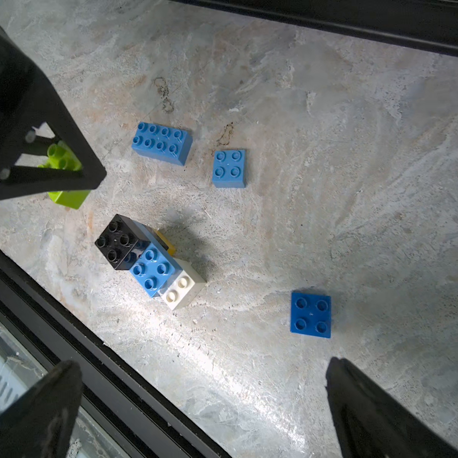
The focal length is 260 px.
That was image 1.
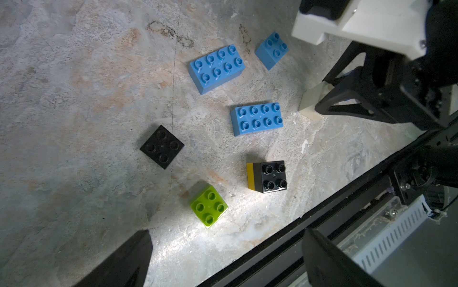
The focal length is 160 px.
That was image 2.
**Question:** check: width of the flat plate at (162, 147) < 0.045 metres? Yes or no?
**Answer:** Yes

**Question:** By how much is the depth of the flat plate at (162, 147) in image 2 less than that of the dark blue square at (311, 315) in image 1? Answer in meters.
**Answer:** 0.053 metres

